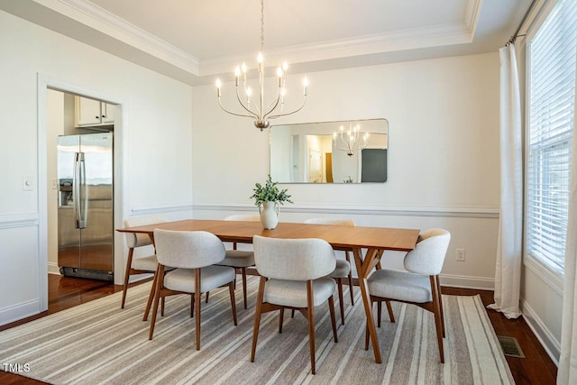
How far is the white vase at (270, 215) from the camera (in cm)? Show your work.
Edges: (269, 201), (269, 229)
Real span ≈ 22.6 cm
Apparent span = 229 - 201 = 28 px
Focal length ≈ 370 px
Distance from the camera = focal length · real span / apparent span = 370 · 22.6 / 28 = 298.6 cm
